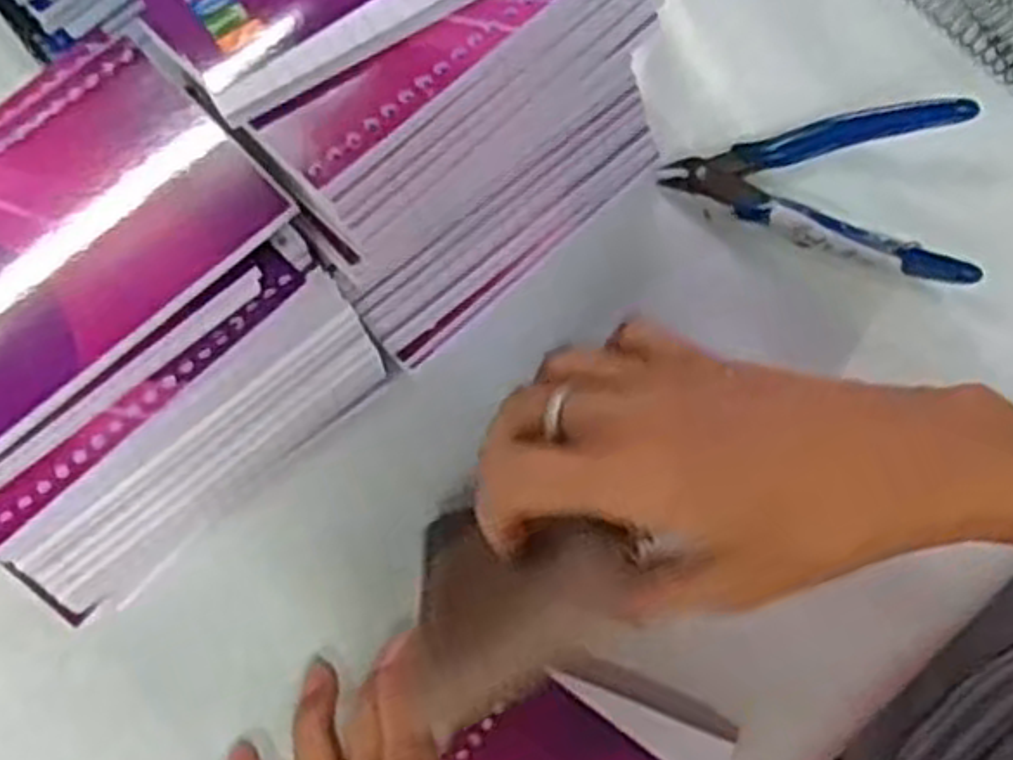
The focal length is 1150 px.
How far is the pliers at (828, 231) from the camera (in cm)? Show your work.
Opposite edges: (658, 175), (982, 276)
Physical size across the view ≈ 12.9 cm
Size in pixels = √((982 - 658)² + (276 - 175)²) = 339 px
Distance = focal length · physical size / size in pixels = 1150 · 12.9 / 339 = 43.8 cm
